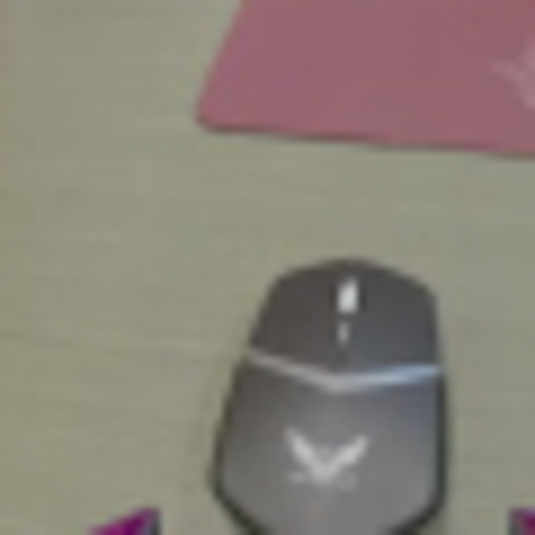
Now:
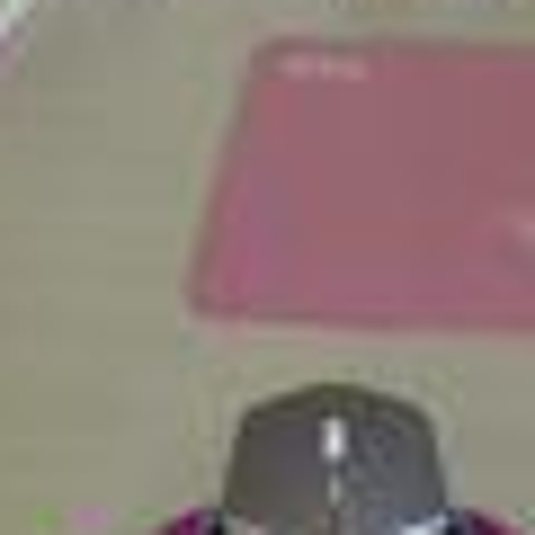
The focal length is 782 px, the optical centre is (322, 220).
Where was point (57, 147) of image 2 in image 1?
[88, 10]
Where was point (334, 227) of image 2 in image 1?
[338, 70]
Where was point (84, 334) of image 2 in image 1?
[101, 148]
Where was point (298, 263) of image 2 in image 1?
[303, 96]
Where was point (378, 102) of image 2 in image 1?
out of view
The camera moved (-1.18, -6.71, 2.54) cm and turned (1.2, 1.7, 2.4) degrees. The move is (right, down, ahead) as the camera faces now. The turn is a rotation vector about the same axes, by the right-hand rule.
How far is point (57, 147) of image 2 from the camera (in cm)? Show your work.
In image 1: (88, 10)
Lens distortion: too large to triangulate
Depth by eye: about 40.1 cm
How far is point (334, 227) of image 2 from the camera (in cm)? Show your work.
In image 1: (338, 70)
Lens distortion: small
Corrected for the turn = (338, 70) rotated by (-1.2, -1.7, -2.4) degrees = (309, 87)
Parallax in y = 87 - 227 = -140 px
Pixels from centre = 87 - 220 = -133 px
Depth = (focal length * move down - pixels from centre * move ahead) / parallax = (782 * (-6.71) - (-133) * 2.54) / (-140) = (-5247.22 - (-337.82)) / (-140) = -4909.4 / (-140) = 35.1 cm
